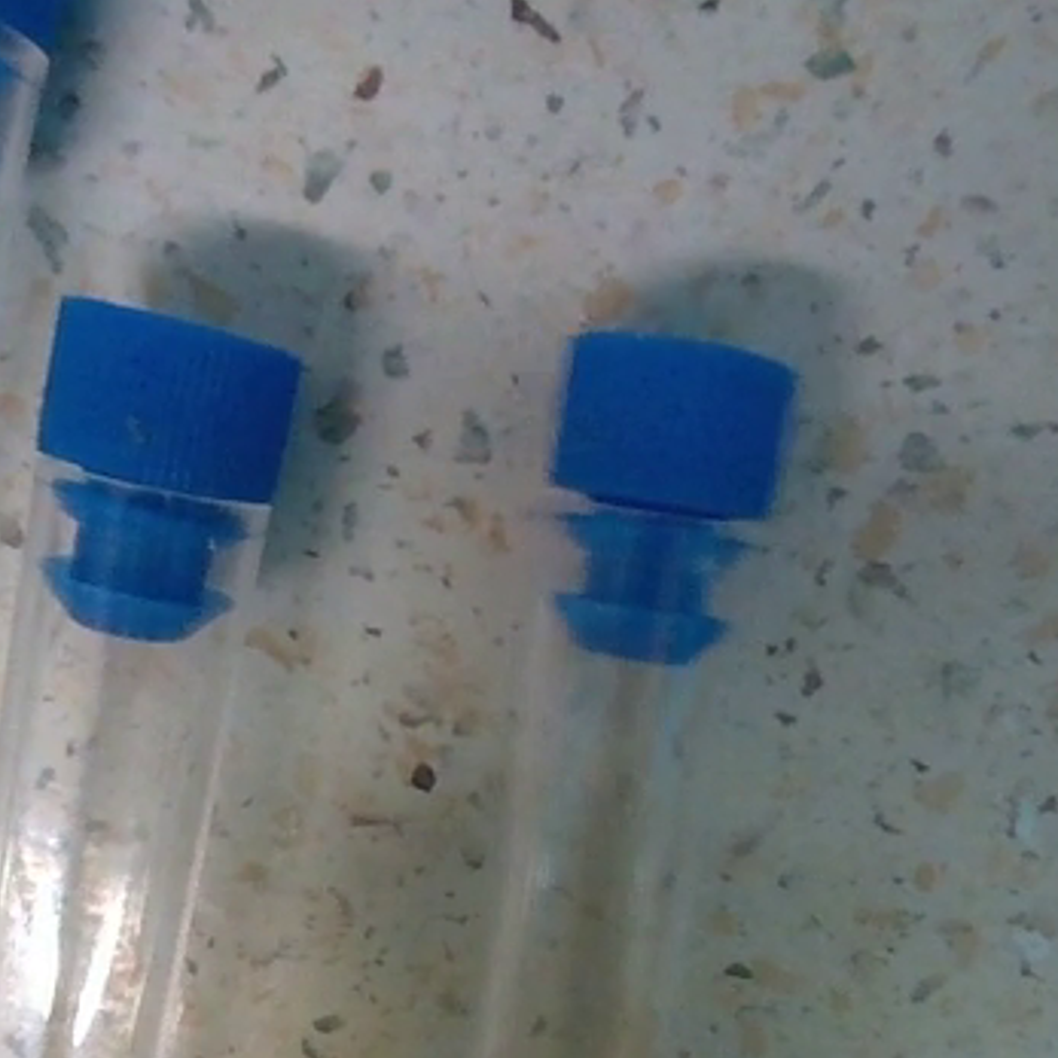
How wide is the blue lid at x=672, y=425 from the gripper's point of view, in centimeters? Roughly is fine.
1 centimeter

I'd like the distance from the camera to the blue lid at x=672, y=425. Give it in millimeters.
79 millimeters

